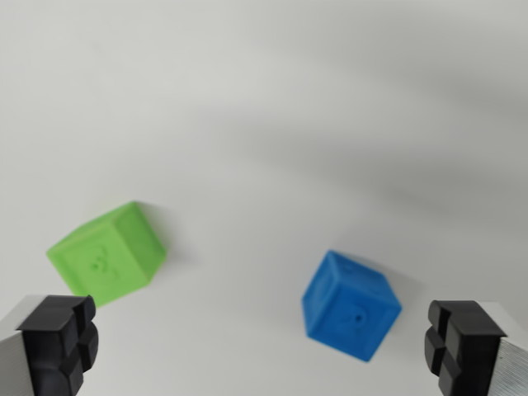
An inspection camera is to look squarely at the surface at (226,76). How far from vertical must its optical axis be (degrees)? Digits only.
0

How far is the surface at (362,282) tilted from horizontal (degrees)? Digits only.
89

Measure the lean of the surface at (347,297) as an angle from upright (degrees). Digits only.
88

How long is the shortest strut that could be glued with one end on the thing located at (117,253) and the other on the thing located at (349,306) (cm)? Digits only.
12.0

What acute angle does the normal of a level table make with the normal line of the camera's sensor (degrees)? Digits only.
16

